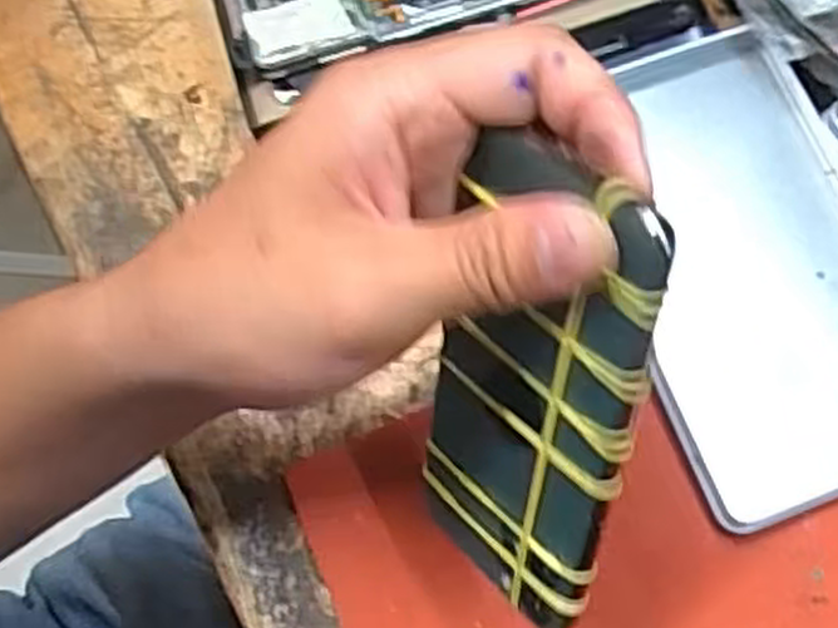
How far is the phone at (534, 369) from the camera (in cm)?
26.5
